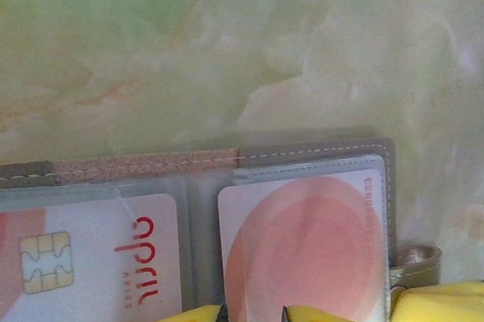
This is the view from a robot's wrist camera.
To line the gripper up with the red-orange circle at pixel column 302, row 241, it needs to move 13 mm to the right.
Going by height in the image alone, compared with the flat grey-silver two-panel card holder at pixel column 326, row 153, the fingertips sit lower.
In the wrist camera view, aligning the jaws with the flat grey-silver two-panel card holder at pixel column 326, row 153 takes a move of 22 mm to the right and 24 mm up.
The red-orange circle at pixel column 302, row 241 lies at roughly 102 mm from the camera.
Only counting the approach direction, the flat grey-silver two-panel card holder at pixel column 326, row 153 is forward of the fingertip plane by 39 mm.
